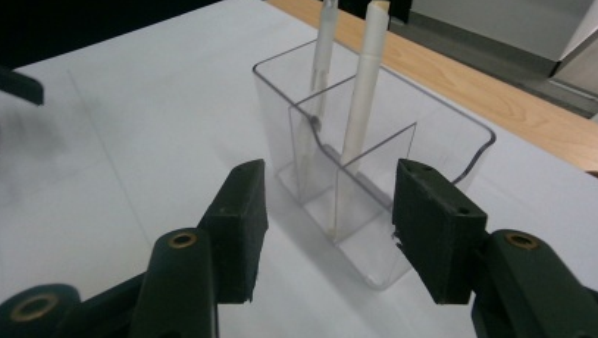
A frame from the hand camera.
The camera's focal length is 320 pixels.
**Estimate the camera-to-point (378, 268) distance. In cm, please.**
19.6 cm

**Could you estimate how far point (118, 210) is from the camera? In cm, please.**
25.5 cm

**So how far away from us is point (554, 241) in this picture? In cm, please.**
20.9 cm

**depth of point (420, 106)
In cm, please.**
17.4 cm

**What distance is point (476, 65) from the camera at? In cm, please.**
141.7 cm

